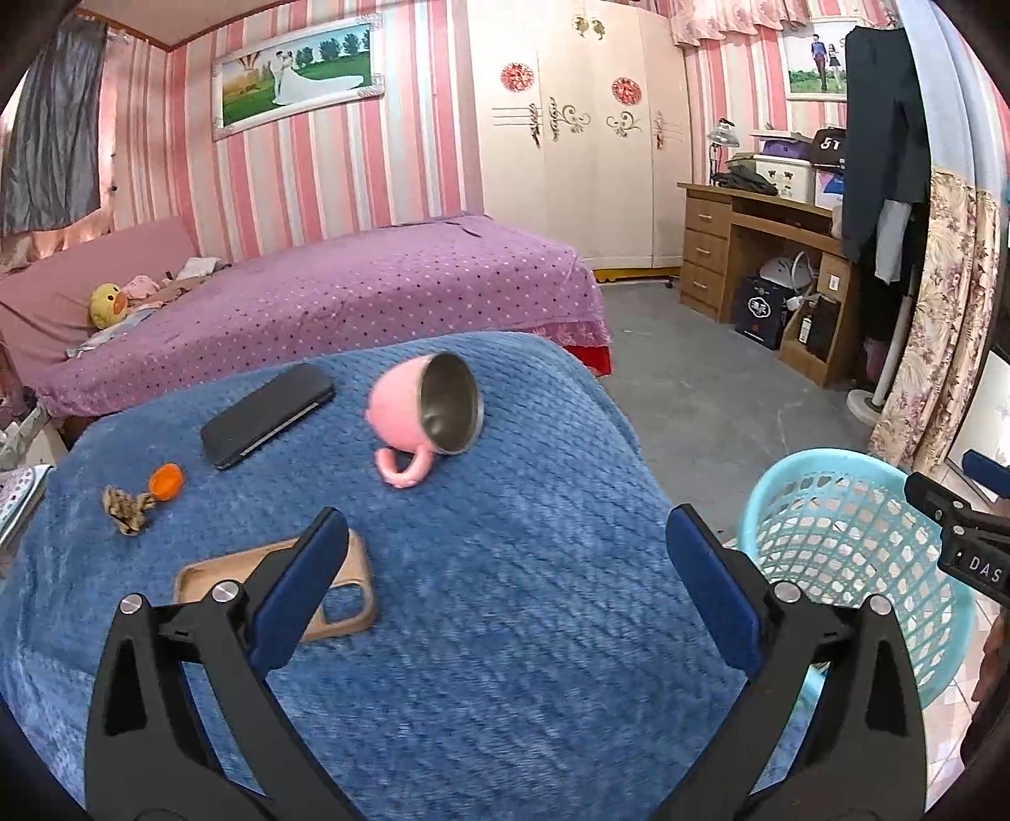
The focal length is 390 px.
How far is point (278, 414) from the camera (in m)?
0.338
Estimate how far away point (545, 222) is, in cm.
223.8
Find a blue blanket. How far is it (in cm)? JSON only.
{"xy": [538, 668], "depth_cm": 15.4}
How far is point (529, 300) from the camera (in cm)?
100.4
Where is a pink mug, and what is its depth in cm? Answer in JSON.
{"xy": [443, 412], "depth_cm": 33.4}
